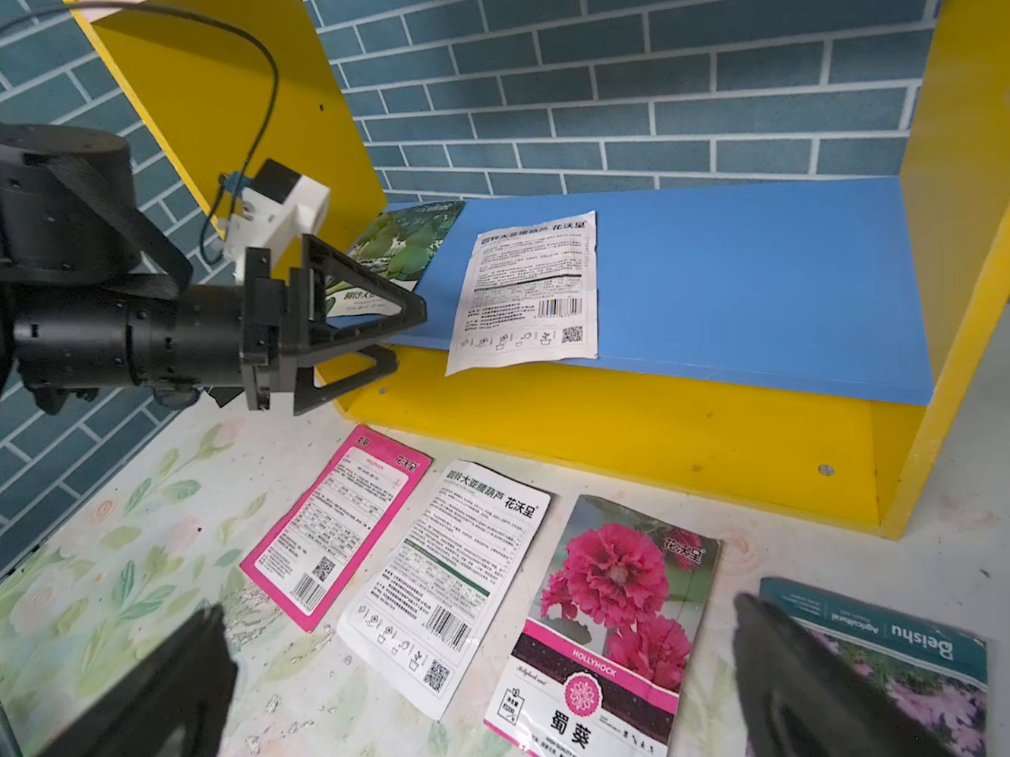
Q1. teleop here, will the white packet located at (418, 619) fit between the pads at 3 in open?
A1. No.

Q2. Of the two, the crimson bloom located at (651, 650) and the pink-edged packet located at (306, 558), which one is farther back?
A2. The pink-edged packet.

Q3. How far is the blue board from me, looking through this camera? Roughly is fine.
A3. 14 in.

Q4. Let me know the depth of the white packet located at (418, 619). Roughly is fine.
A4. 16 in.

